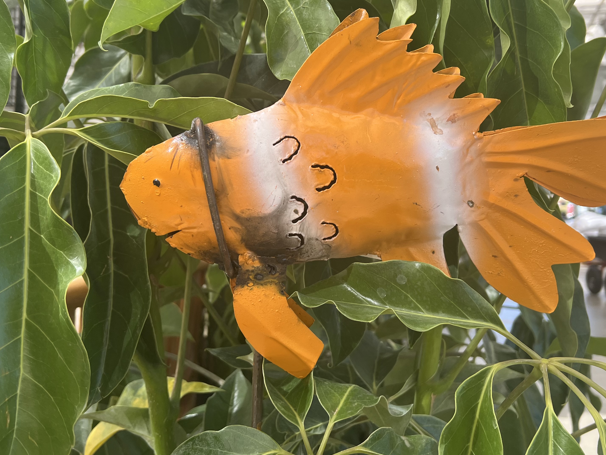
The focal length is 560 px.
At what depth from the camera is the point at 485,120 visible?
549 millimetres

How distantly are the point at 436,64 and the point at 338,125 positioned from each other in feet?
0.30

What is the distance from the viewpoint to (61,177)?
69 cm

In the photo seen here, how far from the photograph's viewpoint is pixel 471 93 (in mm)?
508

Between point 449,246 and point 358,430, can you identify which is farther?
point 358,430

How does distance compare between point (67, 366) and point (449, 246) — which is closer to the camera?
point (67, 366)

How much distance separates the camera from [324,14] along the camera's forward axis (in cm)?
47

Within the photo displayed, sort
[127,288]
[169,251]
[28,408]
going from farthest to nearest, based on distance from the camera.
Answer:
1. [169,251]
2. [127,288]
3. [28,408]

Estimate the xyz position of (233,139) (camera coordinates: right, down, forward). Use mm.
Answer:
(-54, -69, 438)

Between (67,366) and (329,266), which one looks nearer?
(67,366)

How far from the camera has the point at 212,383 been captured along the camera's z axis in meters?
1.00

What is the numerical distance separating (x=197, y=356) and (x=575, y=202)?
0.84 metres

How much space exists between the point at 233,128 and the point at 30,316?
0.68 feet

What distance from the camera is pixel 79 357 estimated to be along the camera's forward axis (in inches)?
16.6

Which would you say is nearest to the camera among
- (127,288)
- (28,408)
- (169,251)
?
(28,408)

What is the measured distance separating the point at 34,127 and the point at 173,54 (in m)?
0.17

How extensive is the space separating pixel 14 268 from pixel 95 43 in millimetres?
451

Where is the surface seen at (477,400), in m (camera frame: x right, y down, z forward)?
(0.14, 0.14, 0.45)

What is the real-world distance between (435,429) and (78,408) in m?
0.34

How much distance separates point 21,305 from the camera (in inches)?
16.9

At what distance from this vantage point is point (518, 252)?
0.46 meters

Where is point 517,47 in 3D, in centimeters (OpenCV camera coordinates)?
(20, -16, 50)

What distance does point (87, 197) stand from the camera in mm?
594
